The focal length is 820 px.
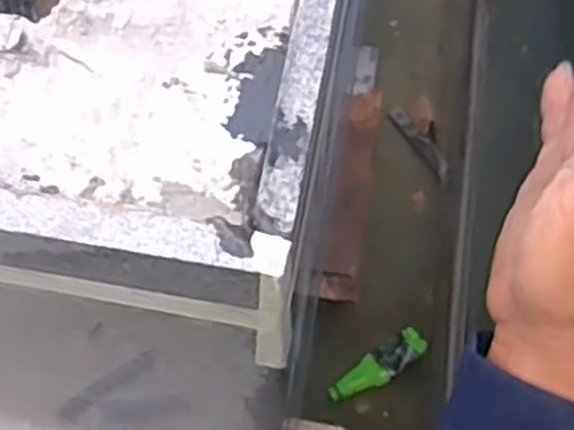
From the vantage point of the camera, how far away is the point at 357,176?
1569 mm

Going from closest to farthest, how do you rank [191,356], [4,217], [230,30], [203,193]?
[4,217]
[203,193]
[230,30]
[191,356]

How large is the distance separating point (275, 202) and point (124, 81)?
18.8 centimetres

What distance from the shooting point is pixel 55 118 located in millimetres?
470

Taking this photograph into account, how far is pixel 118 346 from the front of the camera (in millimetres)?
805

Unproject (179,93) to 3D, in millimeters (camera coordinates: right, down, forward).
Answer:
(-63, -72, 476)

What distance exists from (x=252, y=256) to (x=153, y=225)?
0.140ft

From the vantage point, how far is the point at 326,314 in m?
1.523

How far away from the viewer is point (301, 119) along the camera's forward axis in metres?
0.350

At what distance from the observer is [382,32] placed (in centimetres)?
183.2

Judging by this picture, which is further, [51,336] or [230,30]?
[51,336]

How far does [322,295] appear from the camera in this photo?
4.879ft

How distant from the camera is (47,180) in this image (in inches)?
17.87

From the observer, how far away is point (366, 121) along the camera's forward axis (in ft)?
5.244

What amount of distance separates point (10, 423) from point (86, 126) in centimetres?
43.4

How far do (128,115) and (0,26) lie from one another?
0.359 feet

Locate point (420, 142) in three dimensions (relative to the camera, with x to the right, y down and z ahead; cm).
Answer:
(27.0, -15.0, 170.9)

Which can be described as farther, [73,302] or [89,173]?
[73,302]

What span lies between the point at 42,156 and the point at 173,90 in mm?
85

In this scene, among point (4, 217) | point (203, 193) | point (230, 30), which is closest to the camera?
point (4, 217)

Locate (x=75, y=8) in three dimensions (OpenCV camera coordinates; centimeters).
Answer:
(-13.3, -13.0, 50.0)

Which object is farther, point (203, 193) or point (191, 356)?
point (191, 356)

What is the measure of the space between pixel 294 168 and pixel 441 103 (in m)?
1.465
